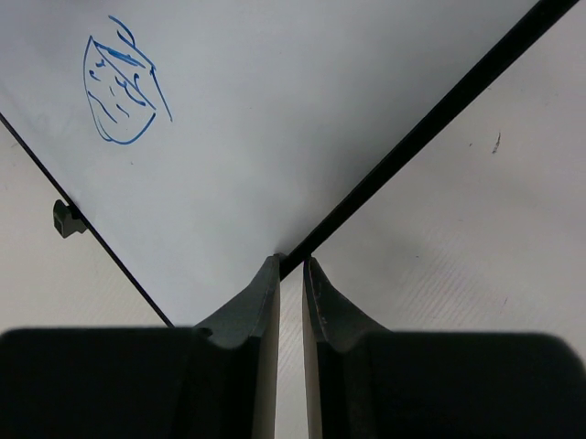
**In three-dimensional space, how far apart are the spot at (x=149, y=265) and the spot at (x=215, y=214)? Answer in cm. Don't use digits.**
Eight centimetres

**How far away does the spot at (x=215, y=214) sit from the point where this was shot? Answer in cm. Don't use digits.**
Seventeen centimetres

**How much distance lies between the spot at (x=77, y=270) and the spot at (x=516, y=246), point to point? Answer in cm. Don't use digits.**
Thirty-one centimetres

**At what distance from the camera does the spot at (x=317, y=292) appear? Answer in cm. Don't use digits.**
Ten centimetres

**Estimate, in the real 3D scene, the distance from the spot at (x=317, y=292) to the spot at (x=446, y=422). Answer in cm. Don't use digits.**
Seven centimetres

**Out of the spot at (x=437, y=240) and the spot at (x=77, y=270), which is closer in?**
The spot at (x=437, y=240)

